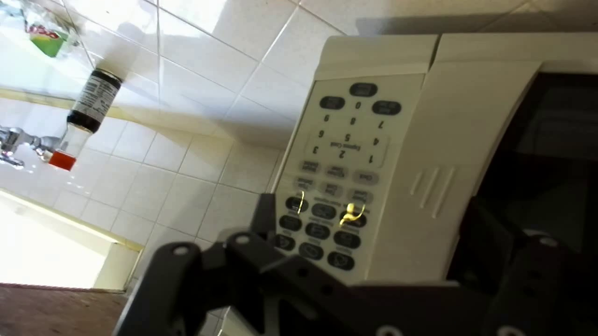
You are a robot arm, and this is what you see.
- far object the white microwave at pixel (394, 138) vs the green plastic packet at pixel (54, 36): The green plastic packet.
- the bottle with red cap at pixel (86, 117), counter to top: 0.155 meters.
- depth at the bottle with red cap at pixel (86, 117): 0.538 meters.
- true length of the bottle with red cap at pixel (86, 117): 0.167 meters.
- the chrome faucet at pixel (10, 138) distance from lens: 0.808 meters.
